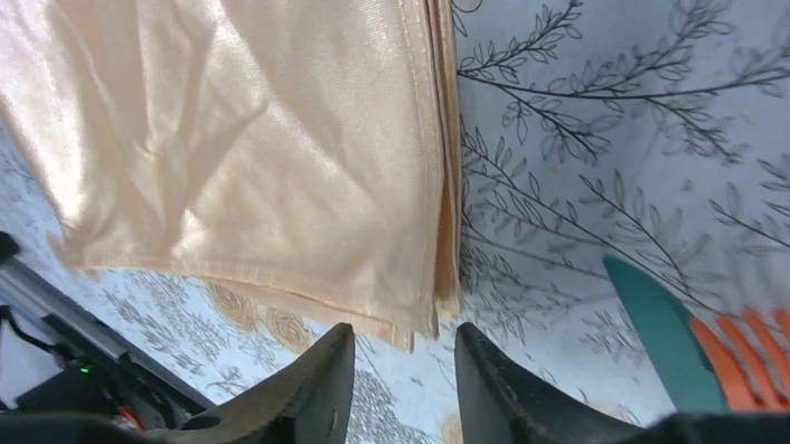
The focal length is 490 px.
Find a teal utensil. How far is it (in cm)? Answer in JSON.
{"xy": [660, 315], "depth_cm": 12.2}
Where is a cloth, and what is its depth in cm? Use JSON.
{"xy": [232, 128], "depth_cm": 17.5}
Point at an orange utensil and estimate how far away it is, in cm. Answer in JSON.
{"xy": [759, 394], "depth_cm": 11.6}
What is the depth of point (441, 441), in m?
0.20
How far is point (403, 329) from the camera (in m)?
0.17
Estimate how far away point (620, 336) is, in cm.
13.2
